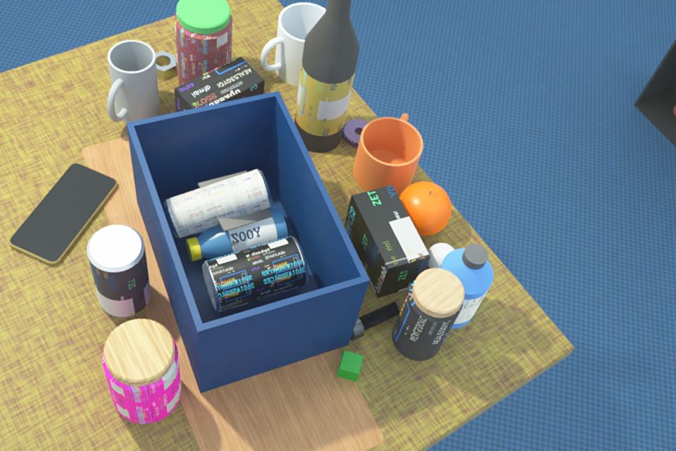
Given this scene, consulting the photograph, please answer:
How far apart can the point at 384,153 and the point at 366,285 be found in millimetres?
366

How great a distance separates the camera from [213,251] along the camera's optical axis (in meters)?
1.043

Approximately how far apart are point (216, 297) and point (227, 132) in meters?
0.229

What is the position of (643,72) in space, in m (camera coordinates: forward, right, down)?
(2.667, 1.026, -0.512)

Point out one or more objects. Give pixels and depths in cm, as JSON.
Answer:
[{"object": "jar", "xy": [428, 314], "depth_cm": 93.5}, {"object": "box", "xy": [385, 240], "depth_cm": 104.2}]

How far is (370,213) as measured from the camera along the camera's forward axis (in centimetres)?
106.3

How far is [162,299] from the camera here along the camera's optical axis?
1.039m

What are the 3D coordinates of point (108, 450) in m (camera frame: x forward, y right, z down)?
(0.922, -0.267, 0.261)

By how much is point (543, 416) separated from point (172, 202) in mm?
1255

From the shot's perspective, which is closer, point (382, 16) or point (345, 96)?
point (345, 96)

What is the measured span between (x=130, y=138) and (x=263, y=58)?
1.062ft

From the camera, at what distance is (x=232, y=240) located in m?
1.043

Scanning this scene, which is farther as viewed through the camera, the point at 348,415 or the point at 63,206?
the point at 63,206

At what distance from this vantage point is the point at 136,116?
3.871 ft

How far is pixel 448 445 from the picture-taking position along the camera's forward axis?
6.084ft

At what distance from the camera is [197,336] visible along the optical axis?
0.846 metres

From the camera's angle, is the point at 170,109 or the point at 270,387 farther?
the point at 170,109

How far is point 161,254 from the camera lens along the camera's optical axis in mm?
982
